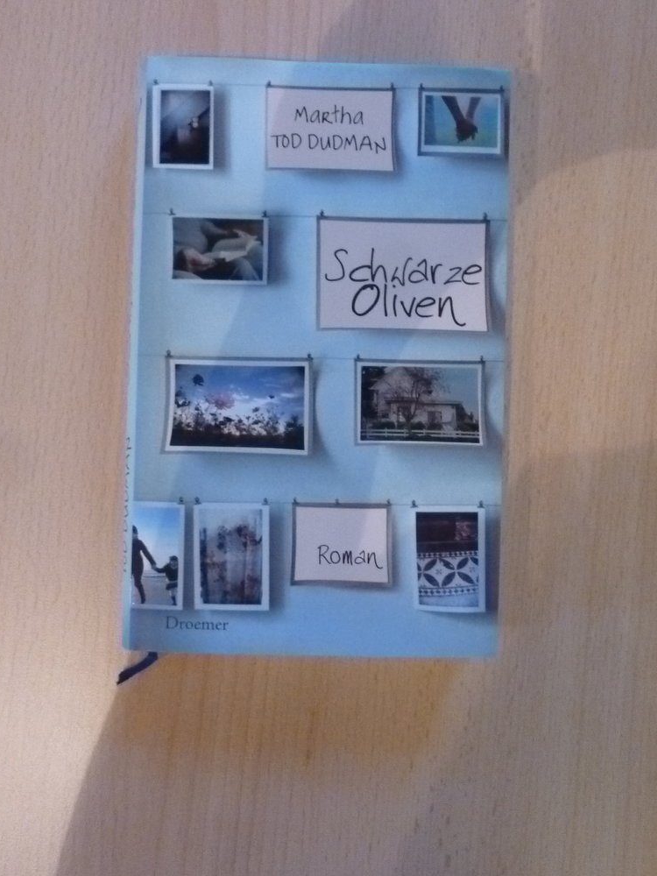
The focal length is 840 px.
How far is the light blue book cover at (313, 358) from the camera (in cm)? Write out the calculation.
Opposite edges: (321, 60), (306, 655)
Physical size ≈ 22.0 cm
Size in the image = sqrt((321 - 306)^2 + (655 - 60)^2) = 595 px
Distance from the camera = focal length * physical size / size in the image = 840 * 22.0 / 595 = 31.1 cm
